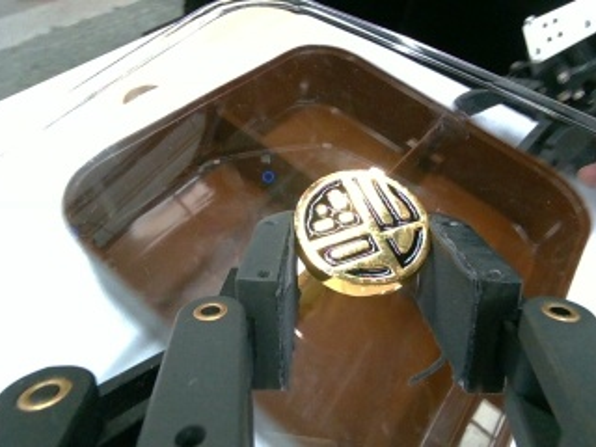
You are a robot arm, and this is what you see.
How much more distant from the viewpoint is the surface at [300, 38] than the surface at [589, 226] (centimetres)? 18.6cm.
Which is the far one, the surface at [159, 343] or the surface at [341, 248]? The surface at [159, 343].
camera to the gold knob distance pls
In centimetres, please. 9.6cm.
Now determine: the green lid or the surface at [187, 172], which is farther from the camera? I can't answer that: there isn't a green lid in the photo.
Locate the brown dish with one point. [526, 187]
